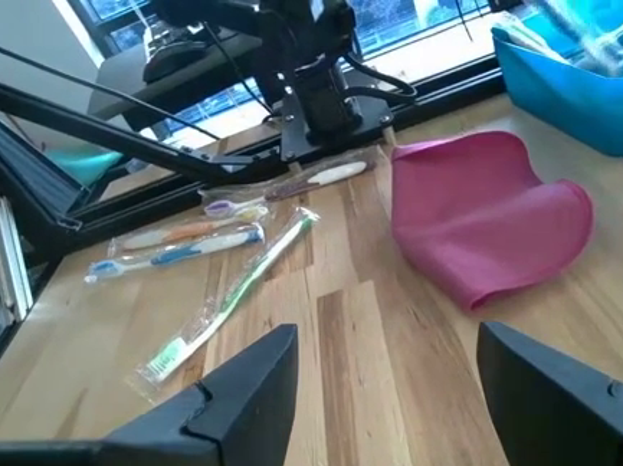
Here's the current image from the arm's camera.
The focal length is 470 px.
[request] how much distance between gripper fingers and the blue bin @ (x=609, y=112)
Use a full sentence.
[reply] The blue bin lies roughly 12.1 inches from the fingertips.
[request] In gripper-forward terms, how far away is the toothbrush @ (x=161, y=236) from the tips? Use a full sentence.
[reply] Along where the gripper points, the separation between its tips and the toothbrush @ (x=161, y=236) is 15.0 inches.
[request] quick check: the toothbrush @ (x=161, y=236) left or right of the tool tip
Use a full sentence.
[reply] To center on the toothbrush @ (x=161, y=236), the arm must translate left.
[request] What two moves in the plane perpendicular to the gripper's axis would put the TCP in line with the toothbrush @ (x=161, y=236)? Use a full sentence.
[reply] The sideways and vertical offset from the gripper's axis to the toothbrush @ (x=161, y=236) is 8.5 inches left and 3.9 inches down.
